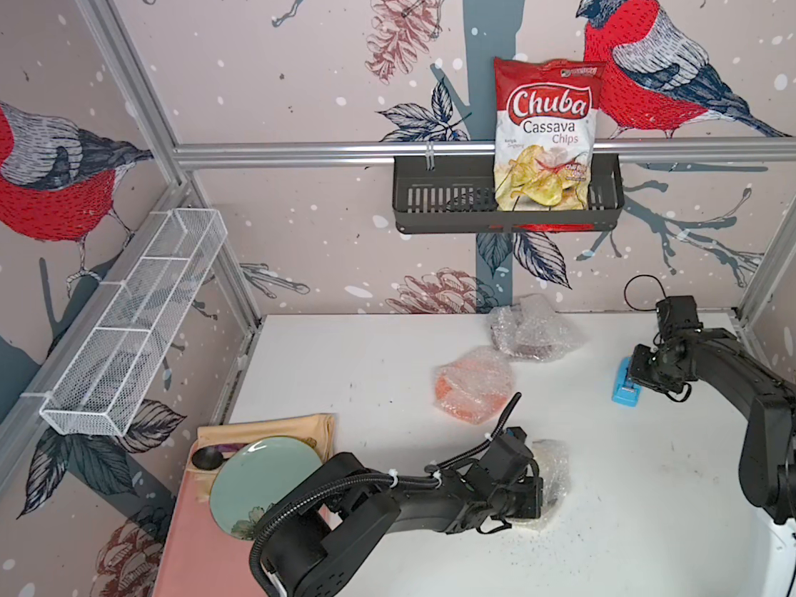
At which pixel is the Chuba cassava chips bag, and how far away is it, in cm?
(544, 156), 87.3 cm
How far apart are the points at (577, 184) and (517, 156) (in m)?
0.114
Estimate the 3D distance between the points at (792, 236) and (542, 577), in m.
0.854
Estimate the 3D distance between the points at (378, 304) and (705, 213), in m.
0.750
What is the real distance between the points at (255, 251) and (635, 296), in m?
0.794
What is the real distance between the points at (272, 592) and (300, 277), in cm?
81.4
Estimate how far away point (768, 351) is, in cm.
120.4
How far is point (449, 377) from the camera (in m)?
1.040
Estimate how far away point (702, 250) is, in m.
1.148
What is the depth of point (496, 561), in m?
0.868
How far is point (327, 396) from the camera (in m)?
1.088
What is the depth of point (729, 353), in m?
0.700
